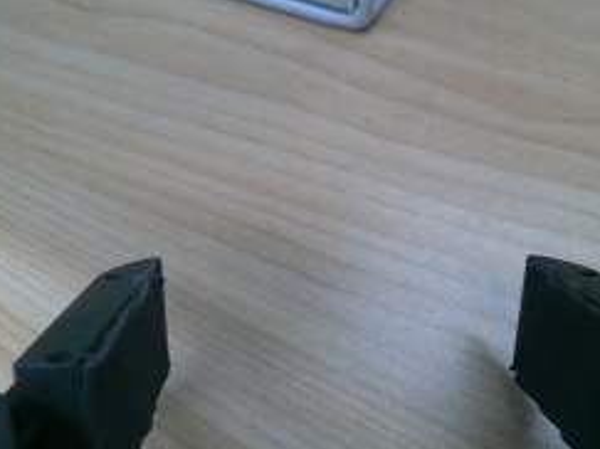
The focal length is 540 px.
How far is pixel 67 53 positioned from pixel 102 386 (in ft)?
0.407

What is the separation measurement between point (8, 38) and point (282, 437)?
0.465 ft

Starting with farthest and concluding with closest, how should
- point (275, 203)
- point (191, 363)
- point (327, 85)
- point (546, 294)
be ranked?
point (327, 85), point (275, 203), point (191, 363), point (546, 294)

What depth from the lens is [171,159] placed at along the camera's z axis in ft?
0.449

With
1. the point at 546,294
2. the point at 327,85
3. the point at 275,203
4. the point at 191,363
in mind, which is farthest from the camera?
the point at 327,85

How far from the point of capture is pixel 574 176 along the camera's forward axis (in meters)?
0.135

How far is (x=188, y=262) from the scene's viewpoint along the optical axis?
0.121 m

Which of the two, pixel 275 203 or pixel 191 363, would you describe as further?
pixel 275 203

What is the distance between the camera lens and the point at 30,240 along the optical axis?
0.407 feet

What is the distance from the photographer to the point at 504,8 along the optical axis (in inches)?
6.65

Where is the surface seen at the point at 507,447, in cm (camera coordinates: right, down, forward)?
(4.0, 4.3, 10.0)

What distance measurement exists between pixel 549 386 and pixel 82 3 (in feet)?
0.549

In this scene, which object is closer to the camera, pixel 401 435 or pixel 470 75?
pixel 401 435

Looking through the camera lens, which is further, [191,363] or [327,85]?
[327,85]

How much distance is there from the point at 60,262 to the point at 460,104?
0.110 metres

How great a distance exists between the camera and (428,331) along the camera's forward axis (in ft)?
0.370

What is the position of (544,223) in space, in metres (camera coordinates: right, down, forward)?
(0.058, 0.000, 0.127)

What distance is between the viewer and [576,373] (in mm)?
77

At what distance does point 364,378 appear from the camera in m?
0.107

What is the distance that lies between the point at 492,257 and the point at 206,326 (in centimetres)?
6.6

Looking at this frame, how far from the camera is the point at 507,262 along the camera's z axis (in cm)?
12.2

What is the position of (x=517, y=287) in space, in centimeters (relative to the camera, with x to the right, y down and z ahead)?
(4.8, 1.4, 11.8)

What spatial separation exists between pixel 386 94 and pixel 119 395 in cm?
10.9
